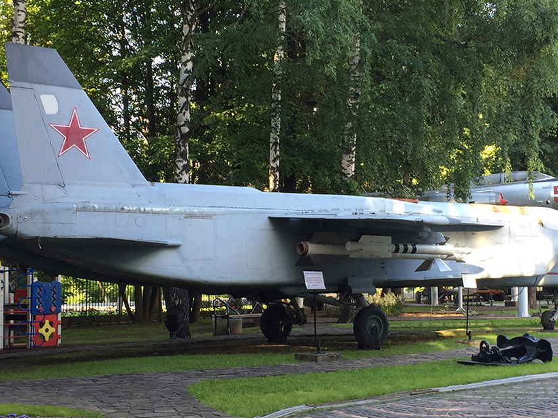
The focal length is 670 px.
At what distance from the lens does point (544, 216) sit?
17.2 meters

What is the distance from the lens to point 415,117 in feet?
59.8

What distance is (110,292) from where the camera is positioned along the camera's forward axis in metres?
33.6

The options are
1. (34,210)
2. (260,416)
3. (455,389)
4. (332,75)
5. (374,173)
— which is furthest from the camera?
(374,173)

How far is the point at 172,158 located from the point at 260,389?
42.8 ft

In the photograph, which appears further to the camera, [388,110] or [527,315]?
[527,315]

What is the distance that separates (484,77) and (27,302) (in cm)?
1407

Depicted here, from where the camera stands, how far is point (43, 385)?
31.8 feet

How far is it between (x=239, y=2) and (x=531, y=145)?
1067cm

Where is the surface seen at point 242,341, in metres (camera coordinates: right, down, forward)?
(-0.91, 3.30, 16.67)

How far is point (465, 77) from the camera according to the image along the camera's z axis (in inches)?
766

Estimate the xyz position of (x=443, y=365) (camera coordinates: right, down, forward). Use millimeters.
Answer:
(2765, 2633, 11074)

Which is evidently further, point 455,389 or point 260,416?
point 455,389

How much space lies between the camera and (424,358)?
12.4 meters

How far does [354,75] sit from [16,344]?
11.1 metres

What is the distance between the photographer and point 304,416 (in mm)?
7224

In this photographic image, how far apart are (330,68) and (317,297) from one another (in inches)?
217

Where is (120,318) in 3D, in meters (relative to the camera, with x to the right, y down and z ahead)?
(-6.31, 4.36, 26.91)

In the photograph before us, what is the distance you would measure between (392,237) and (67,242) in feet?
22.2

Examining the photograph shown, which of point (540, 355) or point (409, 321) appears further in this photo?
point (409, 321)

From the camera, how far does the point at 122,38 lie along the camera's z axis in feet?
86.0

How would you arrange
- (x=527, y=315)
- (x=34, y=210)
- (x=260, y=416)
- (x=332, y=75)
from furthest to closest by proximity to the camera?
(x=527, y=315) → (x=332, y=75) → (x=34, y=210) → (x=260, y=416)

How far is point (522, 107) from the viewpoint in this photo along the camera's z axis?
19644mm
